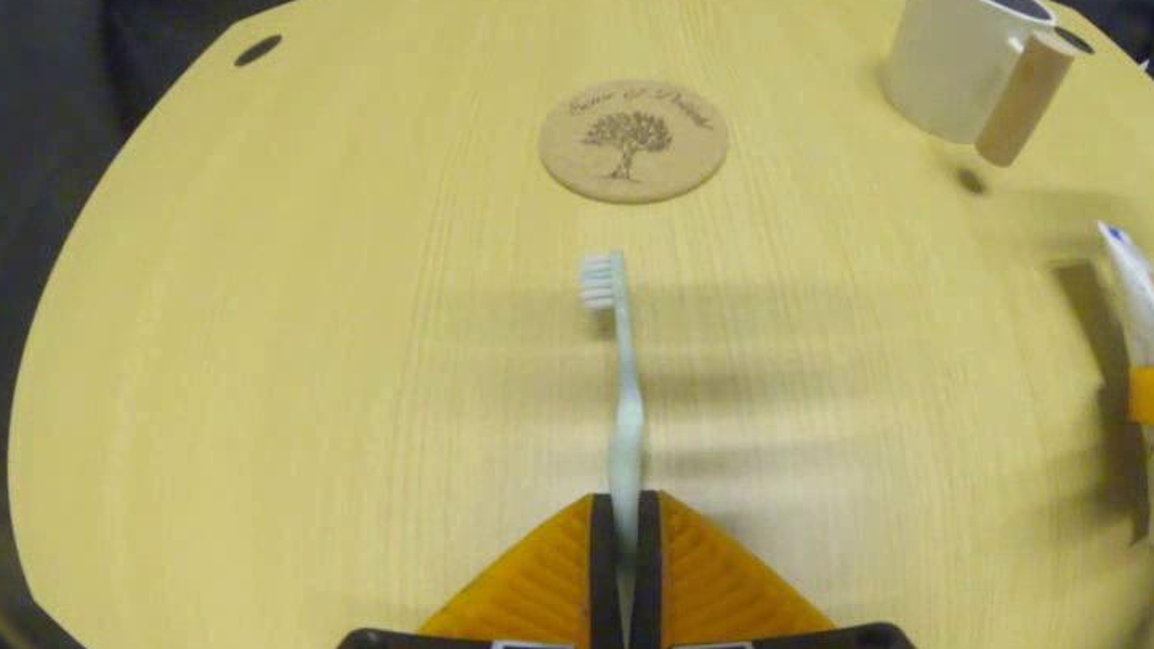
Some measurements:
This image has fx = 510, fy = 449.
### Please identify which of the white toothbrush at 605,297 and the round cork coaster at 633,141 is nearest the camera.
Of the white toothbrush at 605,297 and the round cork coaster at 633,141, the shallower in depth is the white toothbrush.

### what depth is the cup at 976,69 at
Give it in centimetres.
The cup at 976,69 appears at a camera distance of 20.7 centimetres.

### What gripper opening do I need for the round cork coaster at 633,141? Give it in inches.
Edge to edge, the round cork coaster at 633,141 spans 3.9 inches.

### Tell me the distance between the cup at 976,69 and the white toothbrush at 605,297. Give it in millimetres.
From the cup at 976,69 to the white toothbrush at 605,297 it is 248 millimetres.

